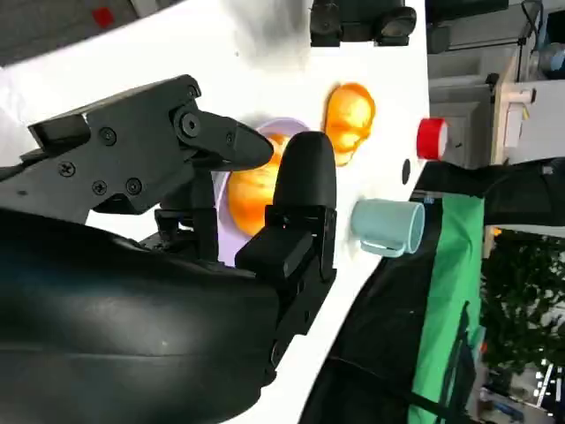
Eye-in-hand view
Of the two, the plated bread at column 252, row 189 and the red cylinder at column 432, row 138, the farther is the red cylinder.
The camera is separated from the spot at pixel column 380, row 211 by 525 millimetres.
A straight line from the loose bread at column 349, row 119 to the spot at pixel column 340, row 249 would be 205 millimetres long.
Of the two, the spot at pixel column 249, row 91 and the loose bread at column 349, row 119, the farther is the loose bread at column 349, row 119.
Between the spot at pixel column 517, row 102 and the spot at pixel column 340, row 249, the nearer to the camera turns out to be the spot at pixel column 340, row 249.
Along the camera's viewing axis, the spot at pixel column 55, row 94 is 189 millimetres out.
The depth gap between the spot at pixel column 154, row 37 and the farther spot at pixel column 331, row 332 is 329 millimetres.
The estimated distance from the spot at pixel column 249, row 91 to the plated bread at column 252, row 189 is 95 millimetres.
